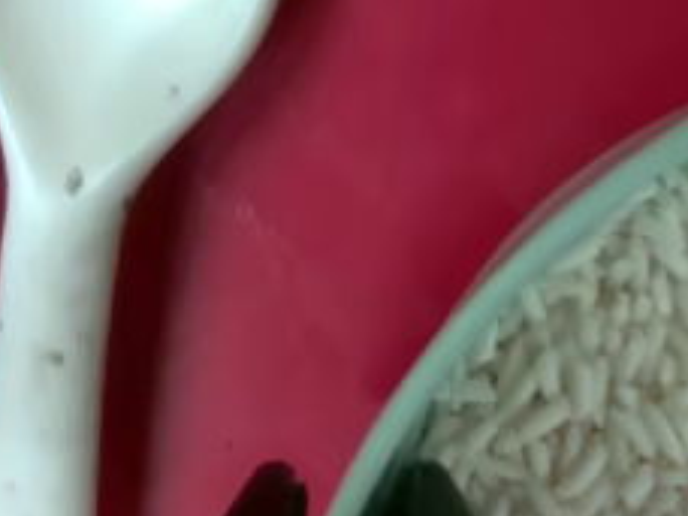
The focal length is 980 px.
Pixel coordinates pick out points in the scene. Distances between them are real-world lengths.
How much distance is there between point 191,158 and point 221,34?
18 mm

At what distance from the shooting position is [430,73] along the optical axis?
96 mm

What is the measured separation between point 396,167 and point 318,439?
0.034 metres

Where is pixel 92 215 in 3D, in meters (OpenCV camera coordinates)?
(-0.025, -0.004, 0.099)

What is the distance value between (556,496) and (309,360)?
0.097ft

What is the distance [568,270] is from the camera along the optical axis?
3.76 inches

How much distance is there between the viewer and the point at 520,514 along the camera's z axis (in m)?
0.100

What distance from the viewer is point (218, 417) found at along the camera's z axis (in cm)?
11.5

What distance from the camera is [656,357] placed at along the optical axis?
3.82 inches

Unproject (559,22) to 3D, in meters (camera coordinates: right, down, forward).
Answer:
(0.021, -0.023, 0.093)

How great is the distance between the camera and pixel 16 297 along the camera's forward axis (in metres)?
0.103

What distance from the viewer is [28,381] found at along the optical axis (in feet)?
0.348

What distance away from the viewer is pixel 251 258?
10.7 centimetres

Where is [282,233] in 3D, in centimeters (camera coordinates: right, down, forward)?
(-0.7, -0.3, 10.5)

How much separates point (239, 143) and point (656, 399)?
49mm

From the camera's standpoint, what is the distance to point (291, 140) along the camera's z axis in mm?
101

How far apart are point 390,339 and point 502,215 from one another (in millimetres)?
19

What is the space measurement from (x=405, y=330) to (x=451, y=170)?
0.019m
